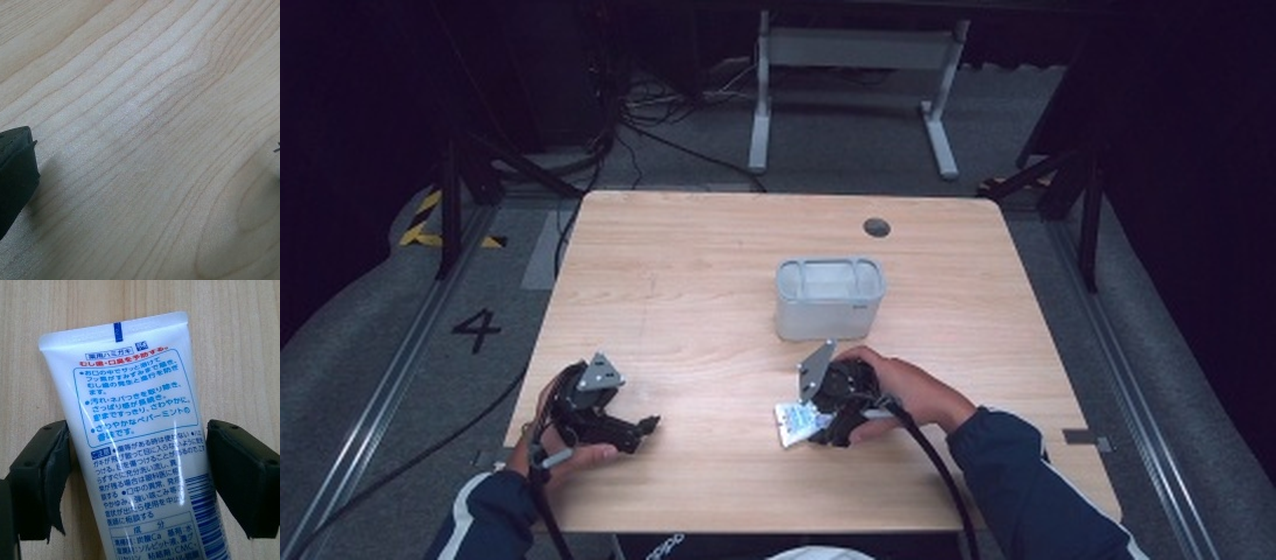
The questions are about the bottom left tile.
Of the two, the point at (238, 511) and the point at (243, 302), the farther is the point at (243, 302).
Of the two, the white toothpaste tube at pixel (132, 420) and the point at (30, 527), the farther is the white toothpaste tube at pixel (132, 420).
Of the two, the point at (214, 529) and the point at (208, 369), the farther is the point at (208, 369).
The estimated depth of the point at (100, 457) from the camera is 87 mm.
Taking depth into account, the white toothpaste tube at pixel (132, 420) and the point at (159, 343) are 33 mm apart.
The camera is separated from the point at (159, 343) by 98 mm.
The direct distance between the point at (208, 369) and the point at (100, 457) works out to 64 mm.
